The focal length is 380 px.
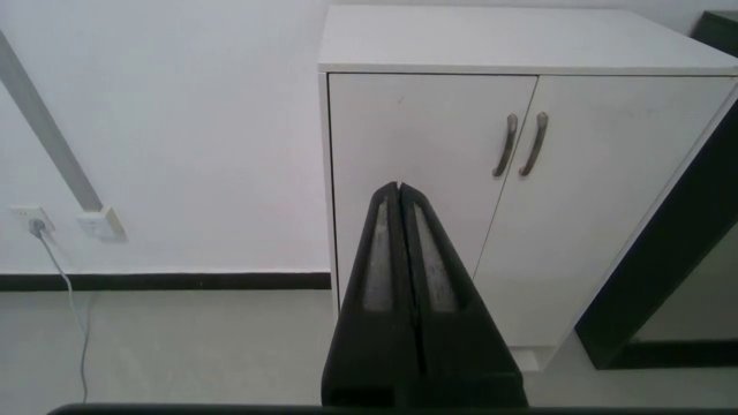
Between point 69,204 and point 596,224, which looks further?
point 69,204

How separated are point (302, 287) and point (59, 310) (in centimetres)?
63.6

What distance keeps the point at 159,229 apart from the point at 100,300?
31.7 cm

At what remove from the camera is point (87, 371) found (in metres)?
0.895

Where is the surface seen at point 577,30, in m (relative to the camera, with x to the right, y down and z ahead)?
(0.286, -0.248, 0.515)

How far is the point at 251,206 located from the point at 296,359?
1.262 feet

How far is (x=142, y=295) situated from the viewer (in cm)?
102.7

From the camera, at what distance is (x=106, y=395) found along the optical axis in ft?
2.704

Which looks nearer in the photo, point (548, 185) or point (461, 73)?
point (461, 73)

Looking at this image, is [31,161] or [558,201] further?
[31,161]

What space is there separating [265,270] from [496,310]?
1.941 ft

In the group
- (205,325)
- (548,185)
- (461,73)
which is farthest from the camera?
(205,325)

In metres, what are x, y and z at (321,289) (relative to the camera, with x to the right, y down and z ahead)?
(-0.128, 0.215, 1.052)

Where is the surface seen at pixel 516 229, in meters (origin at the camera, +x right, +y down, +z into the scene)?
(0.225, 0.027, 0.574)

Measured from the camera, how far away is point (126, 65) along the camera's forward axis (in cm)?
64.7

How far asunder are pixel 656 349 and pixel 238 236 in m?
1.034

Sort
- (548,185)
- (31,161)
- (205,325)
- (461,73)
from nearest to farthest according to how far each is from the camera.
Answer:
1. (461,73)
2. (548,185)
3. (31,161)
4. (205,325)

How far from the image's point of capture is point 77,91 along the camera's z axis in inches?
26.58

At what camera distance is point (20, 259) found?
96.4 centimetres

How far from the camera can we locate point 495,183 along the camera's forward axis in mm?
510

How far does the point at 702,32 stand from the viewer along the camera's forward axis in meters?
0.633

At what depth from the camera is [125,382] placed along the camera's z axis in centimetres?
87.9

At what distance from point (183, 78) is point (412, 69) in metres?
0.465
